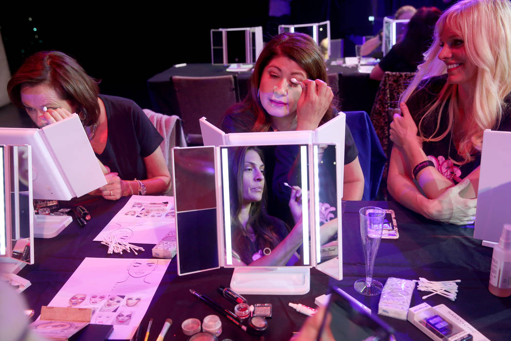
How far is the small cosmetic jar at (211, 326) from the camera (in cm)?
98.4
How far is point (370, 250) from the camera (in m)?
1.121
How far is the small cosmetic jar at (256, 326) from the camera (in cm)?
98.4
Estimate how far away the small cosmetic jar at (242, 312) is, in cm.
103.8
